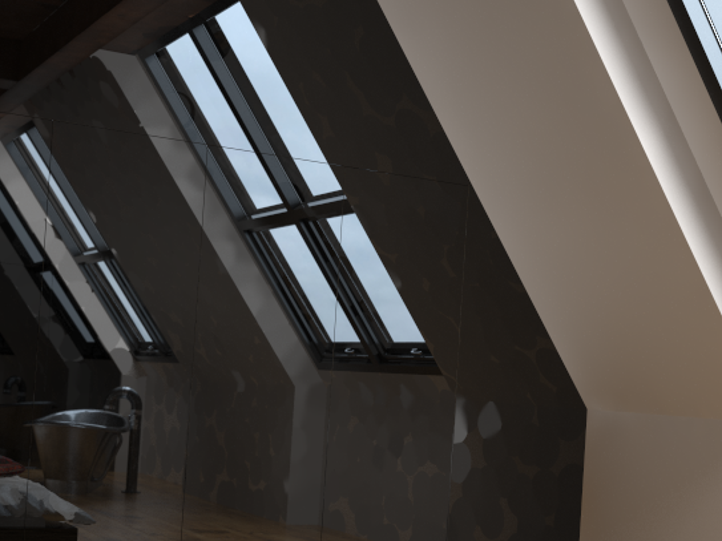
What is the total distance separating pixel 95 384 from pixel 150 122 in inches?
42.8

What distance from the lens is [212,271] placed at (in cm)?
489

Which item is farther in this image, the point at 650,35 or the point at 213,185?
the point at 213,185

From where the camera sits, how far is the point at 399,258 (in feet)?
17.6

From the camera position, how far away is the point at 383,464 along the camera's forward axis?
5272 millimetres

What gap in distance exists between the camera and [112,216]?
4679mm

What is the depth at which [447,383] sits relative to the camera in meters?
5.47

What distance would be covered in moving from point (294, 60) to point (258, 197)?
0.62m

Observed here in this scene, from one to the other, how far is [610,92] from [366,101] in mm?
1153

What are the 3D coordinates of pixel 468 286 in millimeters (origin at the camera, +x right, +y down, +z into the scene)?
(496, 77, 5555)

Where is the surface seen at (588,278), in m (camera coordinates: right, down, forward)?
(1.00, 0.04, 5.33)

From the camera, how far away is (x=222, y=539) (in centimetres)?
485

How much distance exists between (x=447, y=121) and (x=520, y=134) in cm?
45

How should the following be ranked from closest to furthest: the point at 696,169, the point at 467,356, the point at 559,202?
the point at 696,169
the point at 559,202
the point at 467,356

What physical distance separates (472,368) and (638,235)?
3.42 feet

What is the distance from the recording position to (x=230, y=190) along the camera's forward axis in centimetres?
495

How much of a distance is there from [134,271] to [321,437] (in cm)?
111

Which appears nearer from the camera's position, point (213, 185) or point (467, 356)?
point (213, 185)

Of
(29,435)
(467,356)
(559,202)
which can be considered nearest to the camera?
(29,435)

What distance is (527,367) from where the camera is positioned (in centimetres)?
571

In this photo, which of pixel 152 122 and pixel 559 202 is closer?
pixel 152 122

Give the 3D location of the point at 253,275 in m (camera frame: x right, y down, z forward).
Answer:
(-0.46, 0.02, 4.99)

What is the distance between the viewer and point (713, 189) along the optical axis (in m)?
4.80
